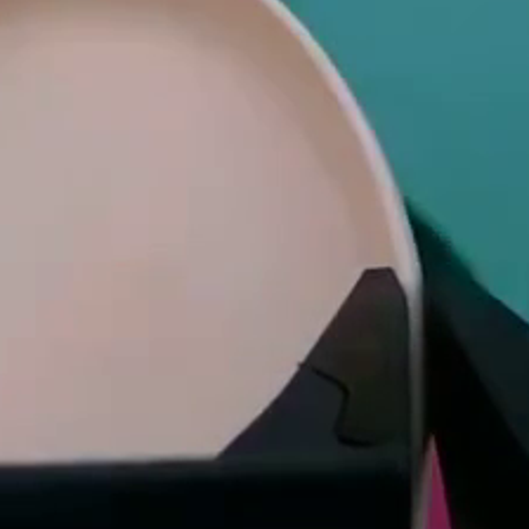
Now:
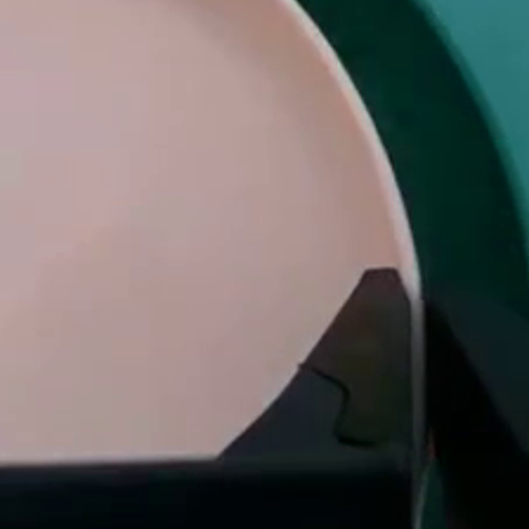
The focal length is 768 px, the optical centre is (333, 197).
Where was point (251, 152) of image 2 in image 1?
hidden
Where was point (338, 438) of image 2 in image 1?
on the gripper
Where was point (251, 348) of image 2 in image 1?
out of view
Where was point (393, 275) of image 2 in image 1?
on the gripper
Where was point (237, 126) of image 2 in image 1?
hidden
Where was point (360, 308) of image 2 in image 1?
on the gripper
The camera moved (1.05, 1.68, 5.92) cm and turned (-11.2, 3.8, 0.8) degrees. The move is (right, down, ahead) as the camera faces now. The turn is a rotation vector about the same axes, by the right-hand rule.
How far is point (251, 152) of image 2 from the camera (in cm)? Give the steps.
Same point in image 1: hidden, so can't triangulate
Depth ≈ 13.9 cm
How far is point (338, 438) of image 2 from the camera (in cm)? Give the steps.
Same point in image 1: it moves with the camera, so can't triangulate
Depth ≈ 6.2 cm
